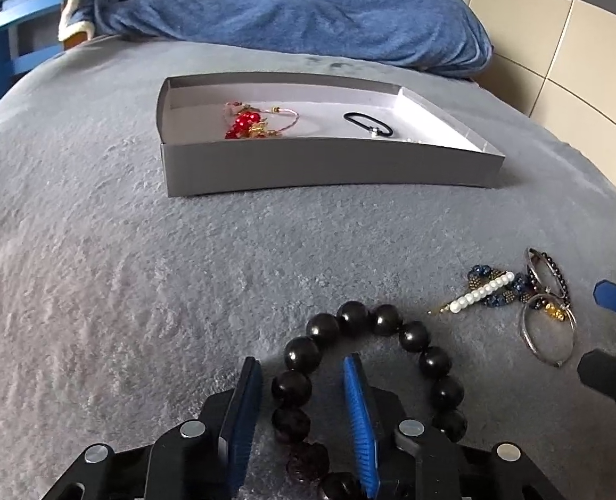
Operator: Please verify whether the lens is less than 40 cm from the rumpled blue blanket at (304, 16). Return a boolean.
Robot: false
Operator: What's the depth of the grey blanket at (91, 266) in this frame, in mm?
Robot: 139 mm
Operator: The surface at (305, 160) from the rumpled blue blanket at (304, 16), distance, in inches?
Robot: 34.4 in
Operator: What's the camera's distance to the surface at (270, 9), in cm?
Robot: 76.6 cm
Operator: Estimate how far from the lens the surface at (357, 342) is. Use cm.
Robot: 13.3 cm
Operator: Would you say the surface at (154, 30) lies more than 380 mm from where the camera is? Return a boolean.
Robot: true
